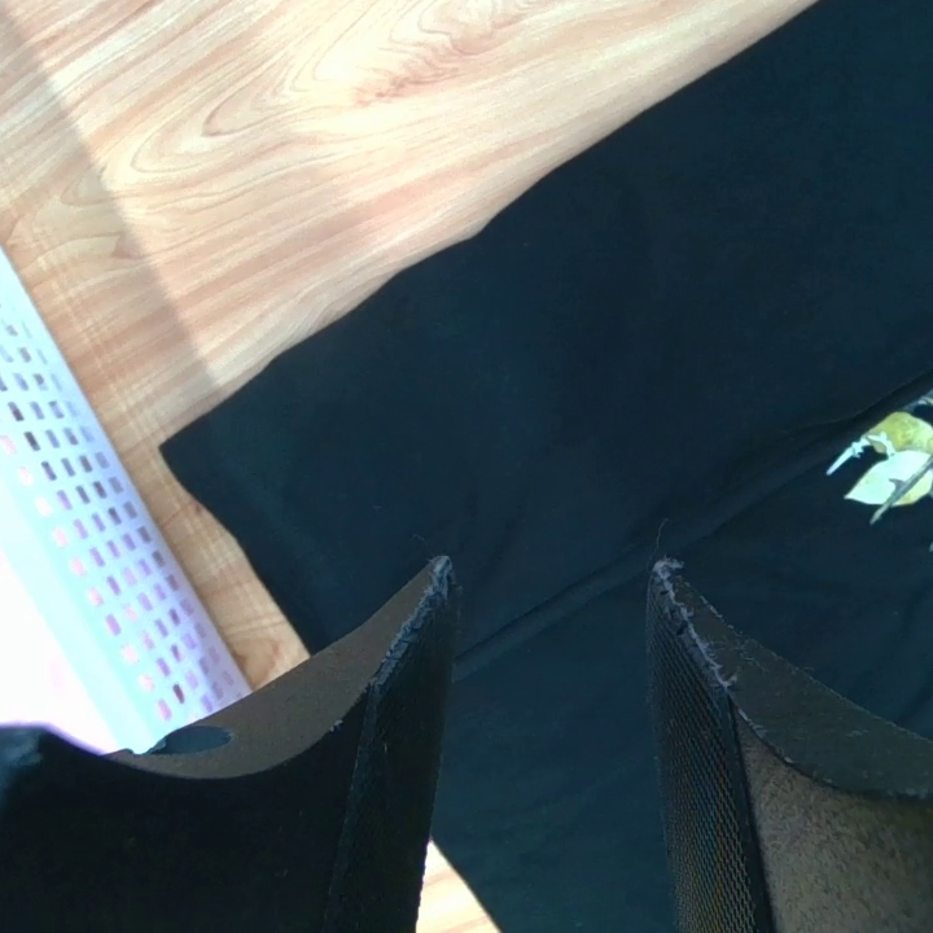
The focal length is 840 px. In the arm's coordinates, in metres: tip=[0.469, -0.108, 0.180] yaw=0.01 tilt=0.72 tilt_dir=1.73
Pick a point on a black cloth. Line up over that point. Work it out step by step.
Black cloth: pixel (573, 412)
Going straight down, the gripper lands at: (609, 453)
Error right in the image ≈ -0.013 m
Error up in the image ≈ 0.015 m
Image right, in the arm's axes = (cos(yaw), sin(yaw)) = (cos(0.01), sin(0.01)) = (1.000, 0.010)
Image up, in the arm's axes = (-sin(yaw), cos(yaw)) = (-0.010, 1.000)
Move = error right · image right + error up · image up = -0.013 · (1.000, 0.010) + 0.015 · (-0.010, 1.000) = (-0.013, 0.015) m
Goal = tip + move = (0.469, -0.108) + (-0.013, 0.015) = (0.456, -0.093) m
Length of the move = √((-0.013)² + 0.015²) = 0.01985 m
Lined up before the move (within 0.02 m)? 0.01985 < 0.02, so yes
